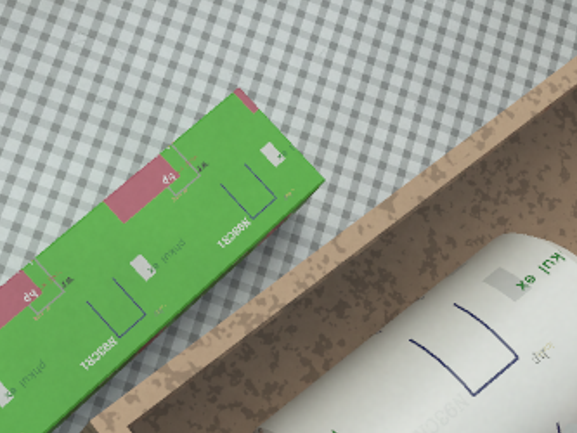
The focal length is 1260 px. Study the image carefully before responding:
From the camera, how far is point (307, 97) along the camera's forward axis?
490 mm

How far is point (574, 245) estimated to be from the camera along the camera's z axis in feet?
1.633

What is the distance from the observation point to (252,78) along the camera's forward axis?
486 millimetres

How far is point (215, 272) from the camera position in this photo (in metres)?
0.422

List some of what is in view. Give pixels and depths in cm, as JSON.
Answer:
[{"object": "box", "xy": [47, 340], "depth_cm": 40.2}, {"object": "jar", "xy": [430, 425], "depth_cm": 39.0}]

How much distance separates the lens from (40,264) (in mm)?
408
